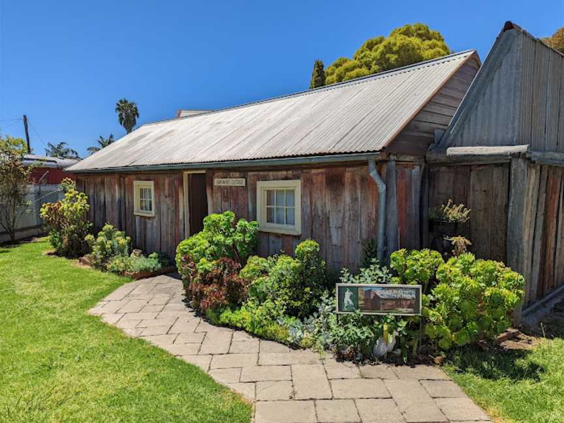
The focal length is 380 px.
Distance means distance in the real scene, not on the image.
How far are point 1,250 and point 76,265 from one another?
4.36 m

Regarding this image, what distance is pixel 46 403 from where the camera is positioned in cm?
370

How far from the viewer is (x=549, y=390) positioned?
3822 mm

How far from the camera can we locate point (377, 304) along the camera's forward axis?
4508 mm

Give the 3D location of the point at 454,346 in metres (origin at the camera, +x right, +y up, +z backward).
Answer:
(2.14, -1.67, -4.73)

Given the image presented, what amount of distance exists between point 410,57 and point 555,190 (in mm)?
15245

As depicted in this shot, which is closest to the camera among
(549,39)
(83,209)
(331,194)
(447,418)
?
(447,418)

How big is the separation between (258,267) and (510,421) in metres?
3.80

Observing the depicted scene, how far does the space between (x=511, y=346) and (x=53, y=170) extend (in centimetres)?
2325

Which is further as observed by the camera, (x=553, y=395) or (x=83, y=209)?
(x=83, y=209)

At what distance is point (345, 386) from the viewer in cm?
398

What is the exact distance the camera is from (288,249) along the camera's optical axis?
684 cm

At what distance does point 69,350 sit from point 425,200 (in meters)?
5.63

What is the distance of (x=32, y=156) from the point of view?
19.9 meters

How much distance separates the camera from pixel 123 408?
361 cm

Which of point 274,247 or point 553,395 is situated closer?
point 553,395

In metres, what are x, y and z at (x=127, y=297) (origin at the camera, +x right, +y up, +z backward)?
(-2.91, -1.62, -7.17)

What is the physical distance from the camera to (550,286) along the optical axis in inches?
264

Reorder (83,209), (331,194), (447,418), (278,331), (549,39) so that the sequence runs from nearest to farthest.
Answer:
(447,418) < (278,331) < (331,194) < (83,209) < (549,39)

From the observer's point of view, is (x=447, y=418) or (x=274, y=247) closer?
(x=447, y=418)

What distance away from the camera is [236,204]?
25.4 feet

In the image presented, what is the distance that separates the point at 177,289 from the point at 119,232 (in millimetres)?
3300

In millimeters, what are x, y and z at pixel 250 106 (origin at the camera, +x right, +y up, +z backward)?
(-936, 3181, -11484)
